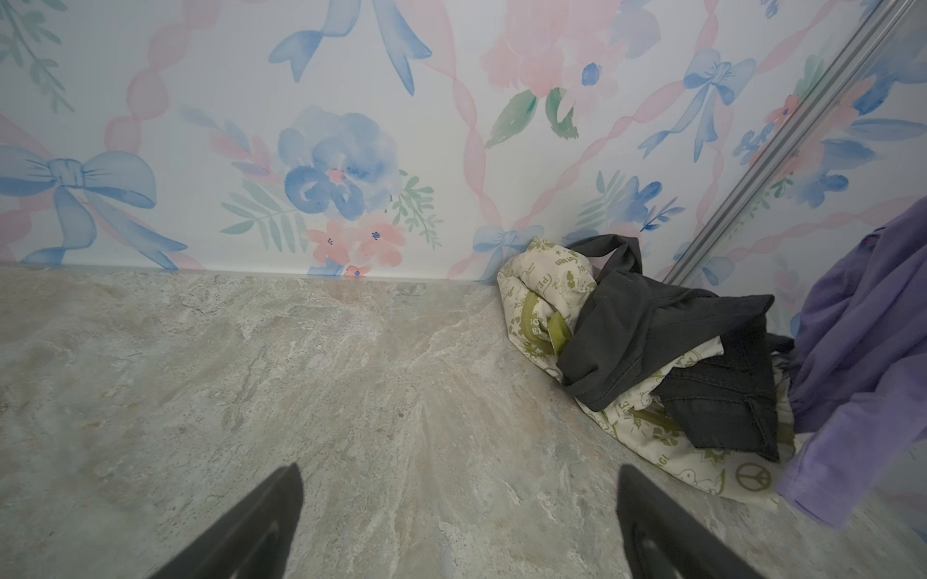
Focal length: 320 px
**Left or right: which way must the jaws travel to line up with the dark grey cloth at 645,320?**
That's right.

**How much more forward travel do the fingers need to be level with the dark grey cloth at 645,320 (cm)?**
29.2 cm more.

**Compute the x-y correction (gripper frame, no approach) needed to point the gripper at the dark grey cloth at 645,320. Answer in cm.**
It's 24.5 cm to the right and 12.2 cm down.

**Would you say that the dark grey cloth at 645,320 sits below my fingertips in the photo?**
No.

